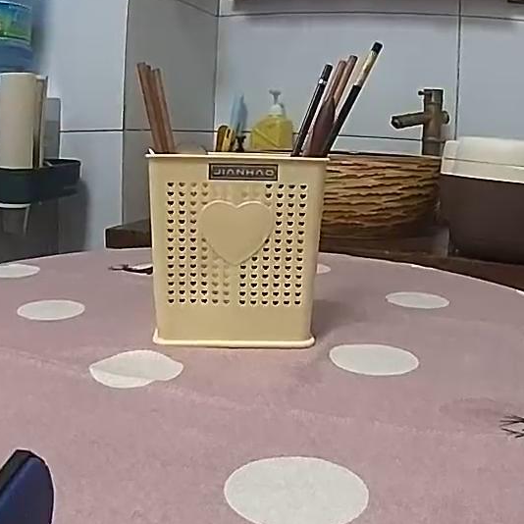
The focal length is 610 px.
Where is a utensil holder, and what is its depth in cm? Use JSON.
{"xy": [234, 245], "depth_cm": 47.1}
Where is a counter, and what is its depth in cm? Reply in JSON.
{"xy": [192, 432], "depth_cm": 34.6}
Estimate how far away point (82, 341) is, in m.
0.486
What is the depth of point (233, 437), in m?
0.342
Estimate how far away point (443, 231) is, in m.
1.148
